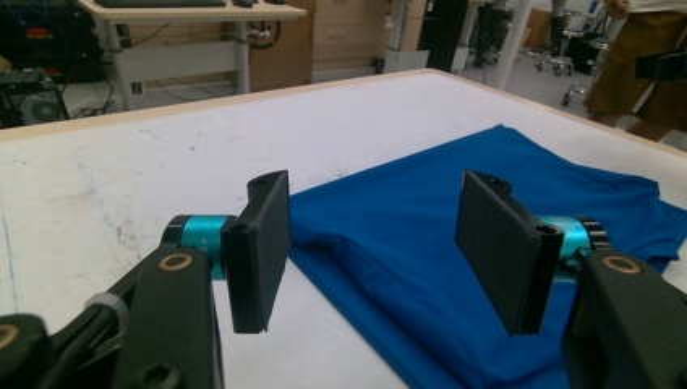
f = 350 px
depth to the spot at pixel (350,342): 186 millimeters
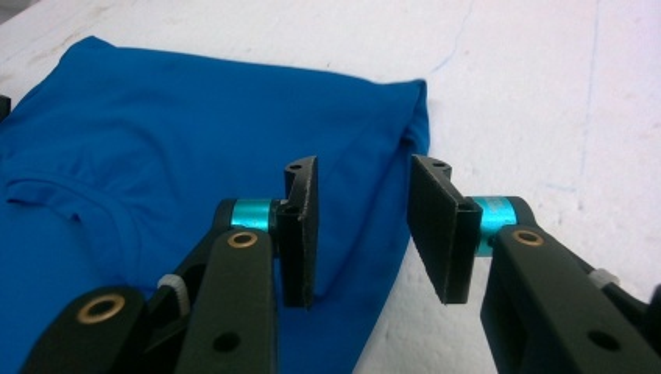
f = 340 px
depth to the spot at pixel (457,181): 151 millimeters
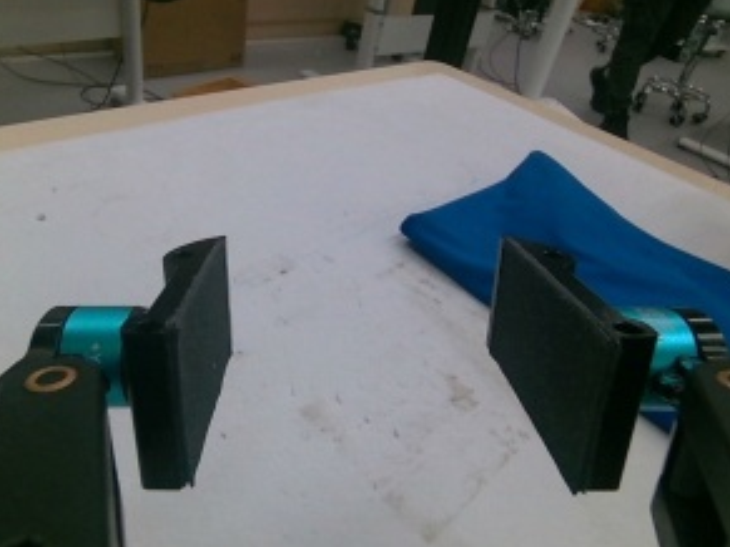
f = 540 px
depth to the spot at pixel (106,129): 419 millimeters
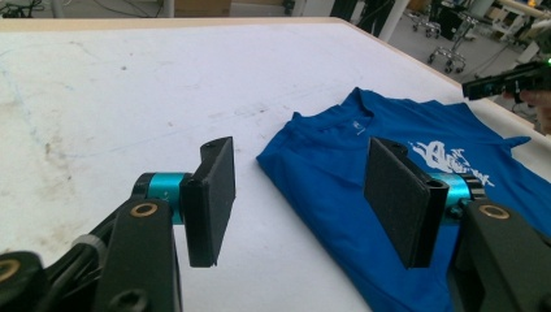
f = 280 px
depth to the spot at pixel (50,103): 226 millimeters
